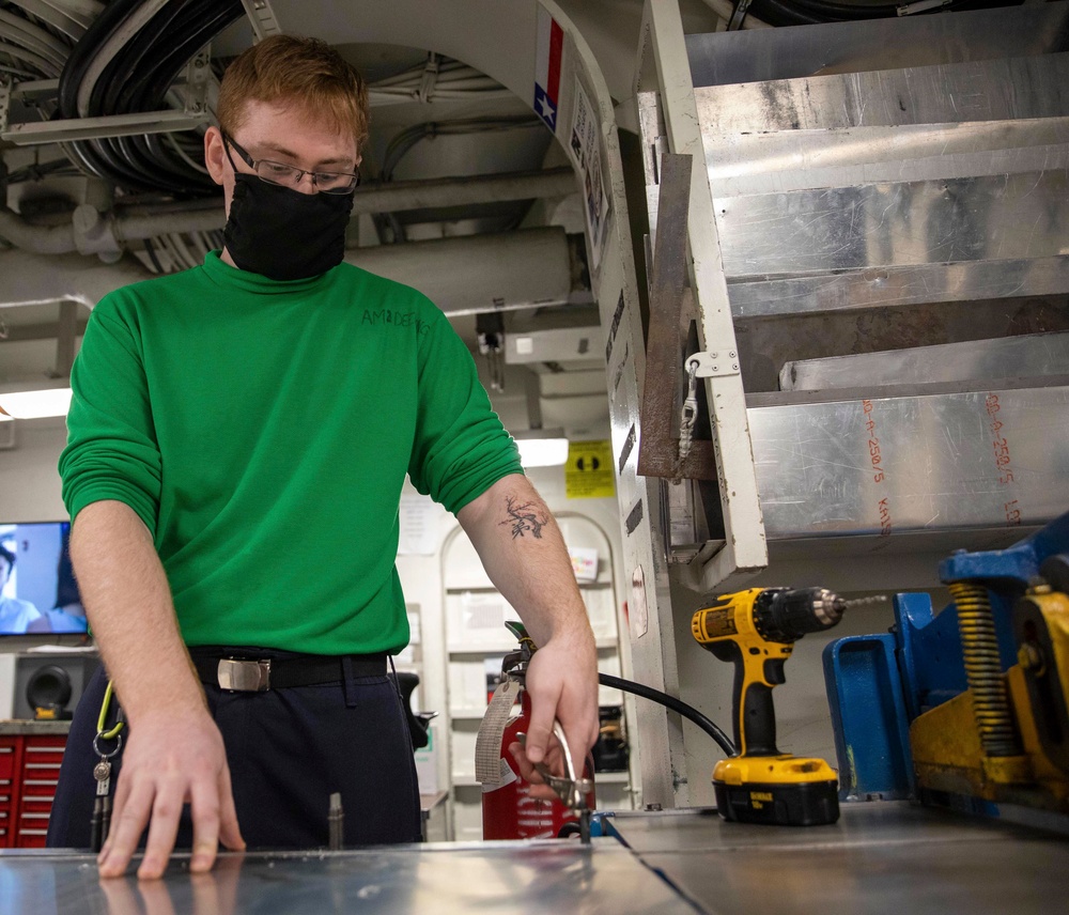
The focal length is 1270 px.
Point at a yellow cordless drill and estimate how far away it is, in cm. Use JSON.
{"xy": [753, 710], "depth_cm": 131.4}
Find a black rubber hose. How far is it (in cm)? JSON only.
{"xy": [672, 706], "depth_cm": 175.1}
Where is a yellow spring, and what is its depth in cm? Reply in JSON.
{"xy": [984, 669], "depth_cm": 110.3}
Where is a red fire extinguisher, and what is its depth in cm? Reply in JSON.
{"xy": [501, 765], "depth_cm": 201.7}
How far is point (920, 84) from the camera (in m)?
1.867
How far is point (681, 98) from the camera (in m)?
1.719
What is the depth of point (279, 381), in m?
1.408
